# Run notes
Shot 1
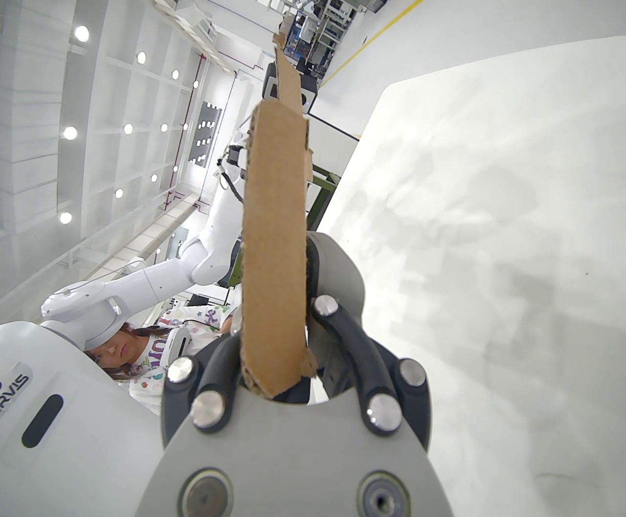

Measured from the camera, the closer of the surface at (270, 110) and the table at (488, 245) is the surface at (270, 110).
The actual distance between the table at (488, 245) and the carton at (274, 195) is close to 244 millimetres.
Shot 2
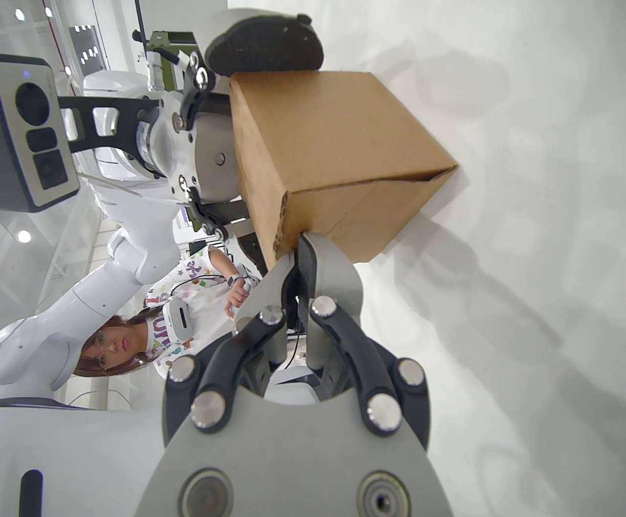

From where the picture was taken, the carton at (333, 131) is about 102 millimetres away.
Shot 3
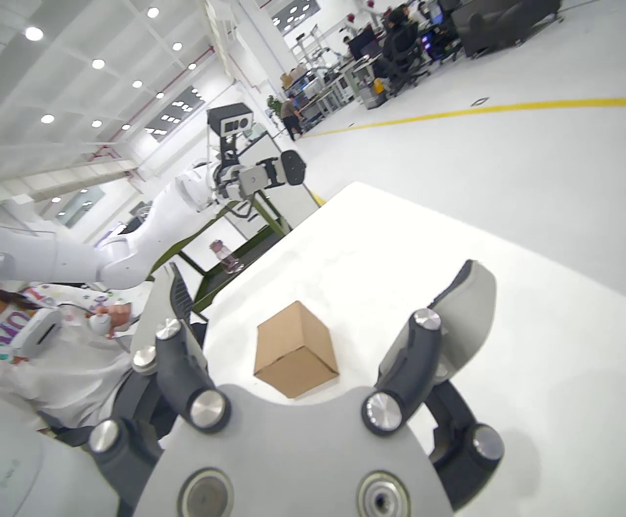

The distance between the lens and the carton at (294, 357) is 282 millimetres.
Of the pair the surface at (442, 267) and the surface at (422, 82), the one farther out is the surface at (422, 82).
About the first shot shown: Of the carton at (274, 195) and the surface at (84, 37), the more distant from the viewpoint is the surface at (84, 37).
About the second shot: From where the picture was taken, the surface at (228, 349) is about 70 millimetres away.
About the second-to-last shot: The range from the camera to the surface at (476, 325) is 117 millimetres.
